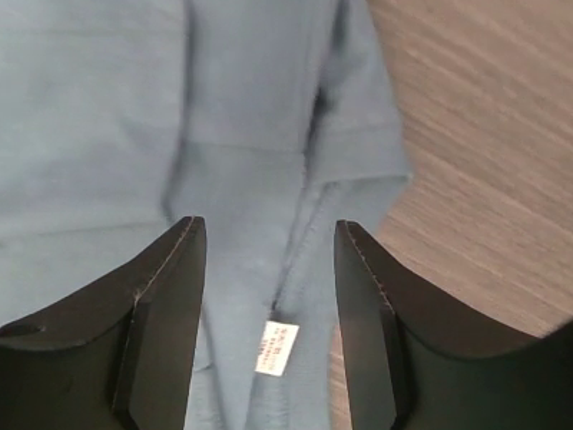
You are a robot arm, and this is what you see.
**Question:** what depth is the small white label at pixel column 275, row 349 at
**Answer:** approximately 249 millimetres

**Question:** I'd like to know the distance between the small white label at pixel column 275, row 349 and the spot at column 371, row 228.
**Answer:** approximately 67 millimetres

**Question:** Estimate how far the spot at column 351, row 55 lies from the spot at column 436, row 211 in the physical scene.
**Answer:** approximately 76 millimetres

